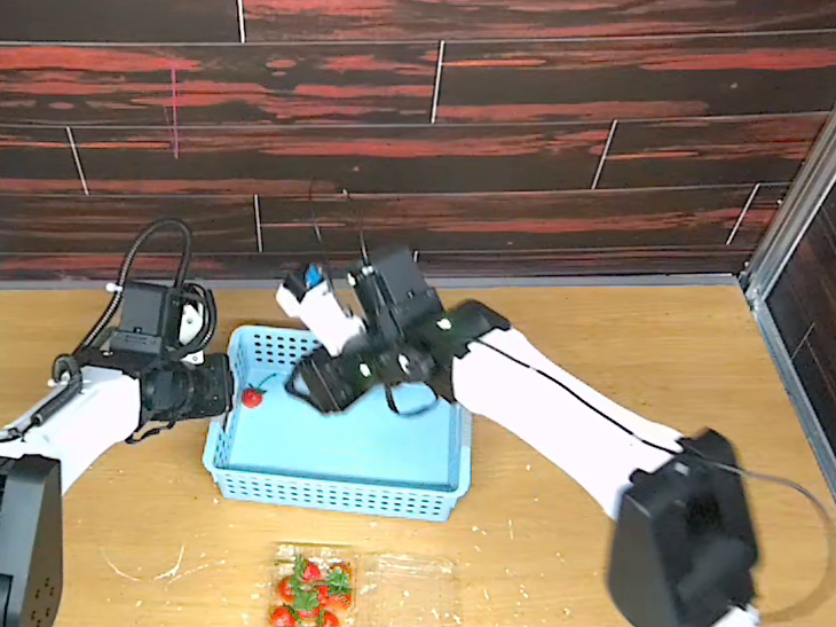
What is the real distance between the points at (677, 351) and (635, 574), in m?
0.666
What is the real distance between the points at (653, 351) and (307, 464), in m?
0.508
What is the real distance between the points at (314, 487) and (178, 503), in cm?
18.2
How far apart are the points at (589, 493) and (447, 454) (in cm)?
41.9
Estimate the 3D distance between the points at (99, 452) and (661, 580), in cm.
42.3
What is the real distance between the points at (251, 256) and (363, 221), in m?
0.170
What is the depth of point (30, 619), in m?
0.530
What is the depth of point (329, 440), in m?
1.043
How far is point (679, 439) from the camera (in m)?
0.576
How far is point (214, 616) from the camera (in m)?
0.917
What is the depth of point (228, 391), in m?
0.890
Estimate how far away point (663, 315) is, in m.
1.198
